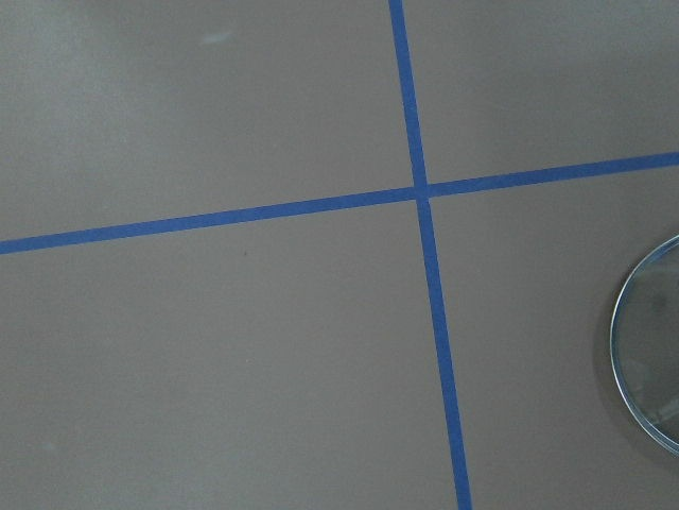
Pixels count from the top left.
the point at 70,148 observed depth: 15.4 inches.
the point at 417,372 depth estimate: 14.5 inches.
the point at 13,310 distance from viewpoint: 15.2 inches.
